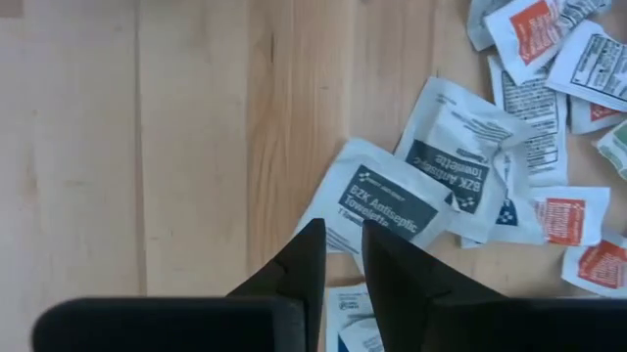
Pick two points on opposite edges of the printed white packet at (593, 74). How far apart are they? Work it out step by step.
Actual size ≈ 2.7 cm
Opposite edges: (585, 99), (607, 35)
Apparent size = √((607 − 585)² + (99 − 35)²) = 68 px
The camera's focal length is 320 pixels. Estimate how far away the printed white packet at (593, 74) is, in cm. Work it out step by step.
Depth = focal length × actual size ÷ apparent size = 320 × 2.7 ÷ 68 = 12.7 cm
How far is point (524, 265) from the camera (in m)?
0.146
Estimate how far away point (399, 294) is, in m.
0.072
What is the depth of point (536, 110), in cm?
13.6
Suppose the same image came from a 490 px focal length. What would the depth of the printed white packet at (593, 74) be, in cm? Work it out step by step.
Depth = focal length × actual size ÷ apparent size = 490 × 2.7 ÷ 68 = 19.5 cm
